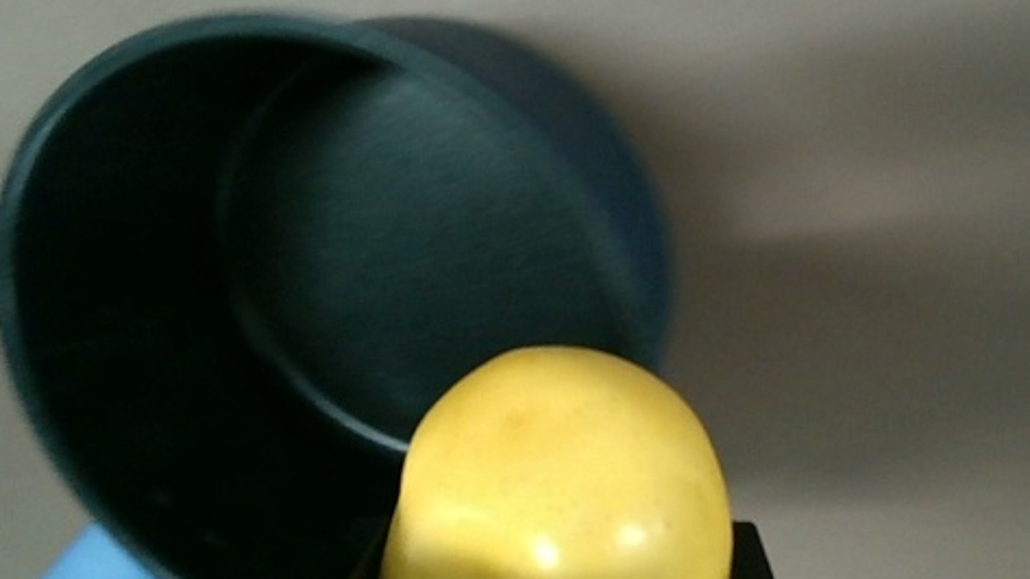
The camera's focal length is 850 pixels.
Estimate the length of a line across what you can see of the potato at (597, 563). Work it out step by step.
True span ≈ 5.6 cm
Edge pixels: (383, 557), (729, 567)
Span in the image = √((729 - 383)² + (567 - 557)²) = 346 px
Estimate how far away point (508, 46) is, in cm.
24.7
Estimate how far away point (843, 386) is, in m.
0.261
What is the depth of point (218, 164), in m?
0.275
